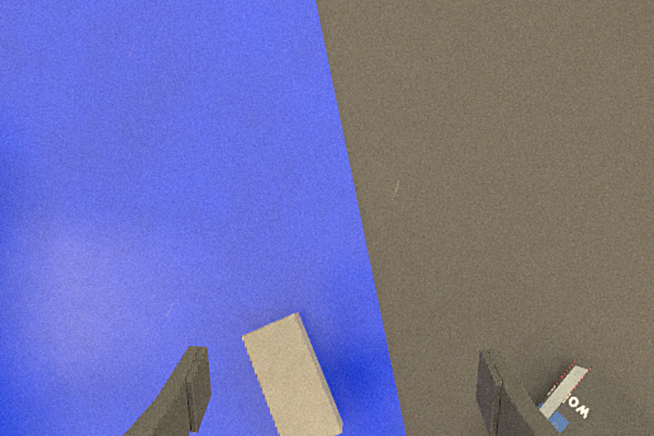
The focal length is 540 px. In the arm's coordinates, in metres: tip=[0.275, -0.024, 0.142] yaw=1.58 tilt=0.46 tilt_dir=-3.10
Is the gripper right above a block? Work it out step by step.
Block: pixel (292, 379)
Spot straight below the gripper: (347, 336)
Gap right in the picture ≈ -0.029 m
Gap up in the picture ≈ -0.021 m
Picture right, in the arm's axes = (cos(yaw), sin(yaw)) = (cos(1.58), sin(1.58)) = (-0.009, 1.000)
Picture up, in the arm's axes = (-sin(yaw), cos(yaw)) = (-1.000, -0.009)
Move = gap right * picture right + gap up * picture up = -0.029 * (-0.009, 1.000) + (-0.021) * (-1.000, -0.009) = (0.021, -0.029) m
Goal = tip + move = (0.275, -0.024) + (0.021, -0.029) = (0.296, -0.053) m
Distance to move = sqrt(0.021^2 + (-0.029)^2) = 0.036 m
Lined up (within 0.02 m)? 0.036 >= 0.02, so no
